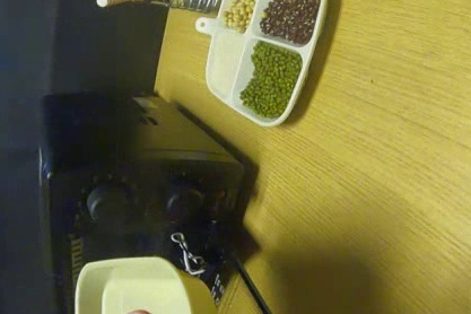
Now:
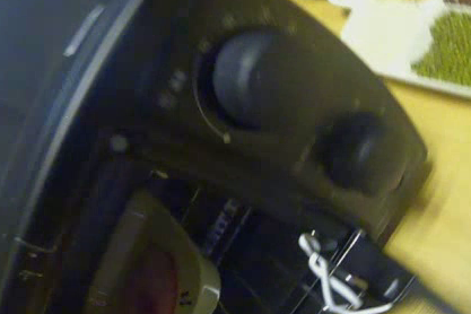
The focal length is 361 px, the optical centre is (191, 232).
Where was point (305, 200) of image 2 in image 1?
[163, 222]
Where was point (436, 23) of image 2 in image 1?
[253, 54]
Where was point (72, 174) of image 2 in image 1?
[60, 250]
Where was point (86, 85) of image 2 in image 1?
[49, 228]
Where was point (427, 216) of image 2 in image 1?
[261, 201]
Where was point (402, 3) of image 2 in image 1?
[235, 32]
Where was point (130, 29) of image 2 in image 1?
[51, 210]
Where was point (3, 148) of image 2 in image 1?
[34, 177]
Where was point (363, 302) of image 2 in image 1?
[207, 263]
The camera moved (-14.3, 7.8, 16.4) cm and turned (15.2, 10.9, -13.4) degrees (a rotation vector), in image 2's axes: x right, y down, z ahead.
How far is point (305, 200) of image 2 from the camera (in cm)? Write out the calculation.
Match in image 1: (163, 222)
Lens distortion: too large to triangulate
Estimated depth ≈ 14.9 cm
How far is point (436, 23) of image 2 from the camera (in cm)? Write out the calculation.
Match in image 1: (253, 54)
Lens distortion: too large to triangulate
Estimated depth ≈ 16.8 cm
